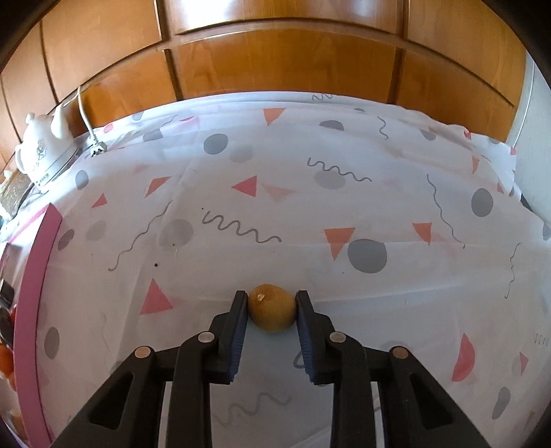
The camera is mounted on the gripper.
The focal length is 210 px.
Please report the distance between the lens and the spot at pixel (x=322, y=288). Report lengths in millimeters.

126

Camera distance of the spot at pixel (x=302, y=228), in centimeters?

15

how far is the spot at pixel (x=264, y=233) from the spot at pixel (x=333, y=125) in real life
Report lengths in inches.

6

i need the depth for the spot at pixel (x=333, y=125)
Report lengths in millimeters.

210

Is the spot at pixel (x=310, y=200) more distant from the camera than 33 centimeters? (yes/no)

no

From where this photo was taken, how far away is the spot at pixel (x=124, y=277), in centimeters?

13

